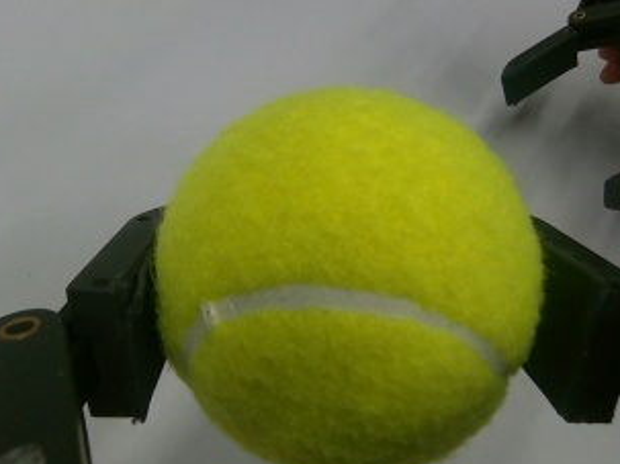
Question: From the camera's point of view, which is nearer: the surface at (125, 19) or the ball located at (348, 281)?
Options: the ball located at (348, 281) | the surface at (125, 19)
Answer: the ball located at (348, 281)

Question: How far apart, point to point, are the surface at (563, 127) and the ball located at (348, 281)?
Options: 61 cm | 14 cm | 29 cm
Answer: 29 cm

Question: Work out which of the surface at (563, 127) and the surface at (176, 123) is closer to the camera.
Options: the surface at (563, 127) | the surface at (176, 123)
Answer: the surface at (176, 123)

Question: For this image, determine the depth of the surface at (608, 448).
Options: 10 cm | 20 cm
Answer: 20 cm

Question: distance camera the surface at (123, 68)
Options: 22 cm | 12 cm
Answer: 22 cm

